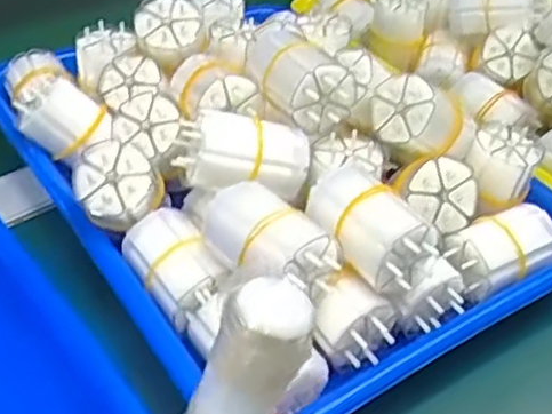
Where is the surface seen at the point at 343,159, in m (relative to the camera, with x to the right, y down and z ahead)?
(0.035, -0.025, 0.386)

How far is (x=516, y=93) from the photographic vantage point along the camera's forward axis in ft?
1.661

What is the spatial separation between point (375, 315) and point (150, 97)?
0.169m

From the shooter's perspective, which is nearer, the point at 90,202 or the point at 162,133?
the point at 90,202

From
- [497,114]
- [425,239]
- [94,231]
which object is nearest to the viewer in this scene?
[425,239]

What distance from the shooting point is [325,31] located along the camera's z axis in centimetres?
50.0

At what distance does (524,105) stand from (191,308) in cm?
27.1

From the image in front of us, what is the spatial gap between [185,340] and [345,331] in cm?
7.2

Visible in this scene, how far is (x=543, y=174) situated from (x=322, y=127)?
0.151 metres

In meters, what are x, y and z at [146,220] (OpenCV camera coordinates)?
(-0.064, 0.006, 0.377)

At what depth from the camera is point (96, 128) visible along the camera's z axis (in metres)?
0.425

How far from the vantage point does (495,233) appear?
380mm

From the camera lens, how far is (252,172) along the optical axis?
36.5 cm

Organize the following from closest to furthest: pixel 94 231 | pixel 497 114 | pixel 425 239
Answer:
pixel 425 239 < pixel 94 231 < pixel 497 114

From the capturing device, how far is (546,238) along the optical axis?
38.8cm

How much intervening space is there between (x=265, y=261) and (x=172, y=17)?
193 millimetres

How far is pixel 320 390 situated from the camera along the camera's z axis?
0.328 metres

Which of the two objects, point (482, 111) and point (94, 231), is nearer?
point (94, 231)

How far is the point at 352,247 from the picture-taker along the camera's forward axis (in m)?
0.338

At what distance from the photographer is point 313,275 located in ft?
1.063

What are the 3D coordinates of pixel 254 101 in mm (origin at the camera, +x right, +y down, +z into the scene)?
(-12, -57, 402)

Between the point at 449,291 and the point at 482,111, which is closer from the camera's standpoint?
the point at 449,291
